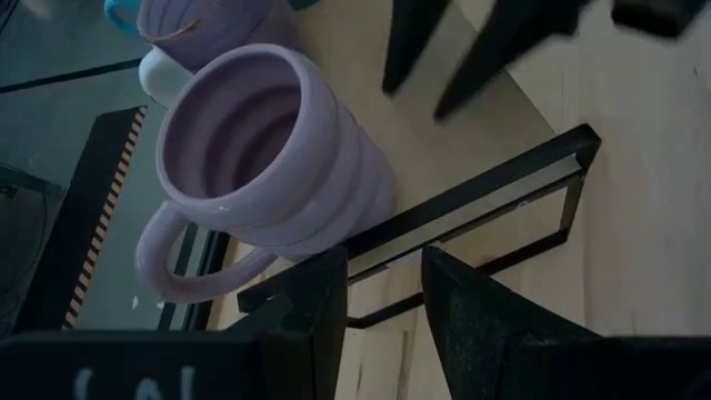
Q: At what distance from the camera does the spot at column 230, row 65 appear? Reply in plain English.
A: It's about 15.9 centimetres away.
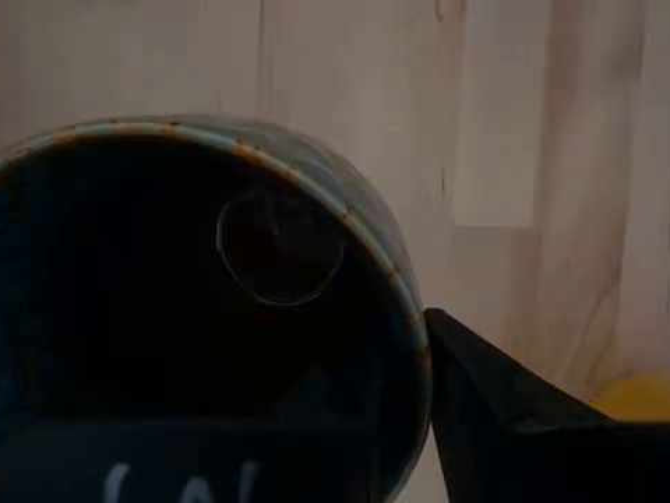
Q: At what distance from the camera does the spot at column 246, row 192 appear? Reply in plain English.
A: It's about 17.7 centimetres away.
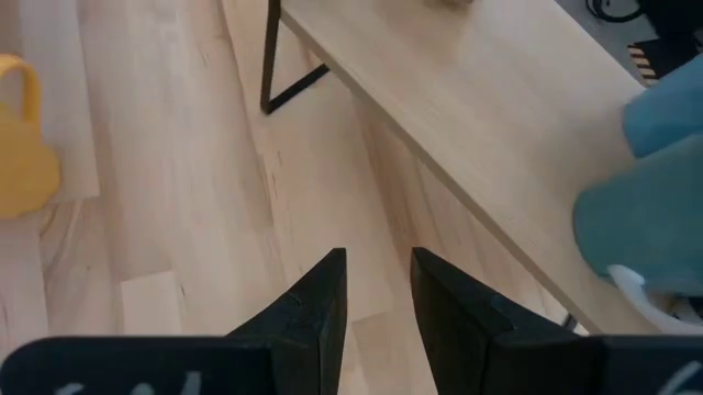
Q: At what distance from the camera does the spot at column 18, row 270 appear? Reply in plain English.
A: It's about 27.8 centimetres away.
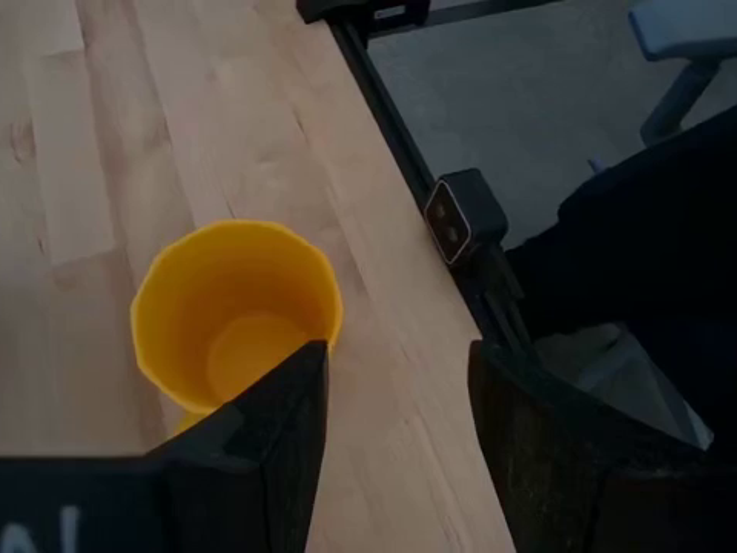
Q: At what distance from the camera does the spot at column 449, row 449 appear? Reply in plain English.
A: It's about 28.5 centimetres away.
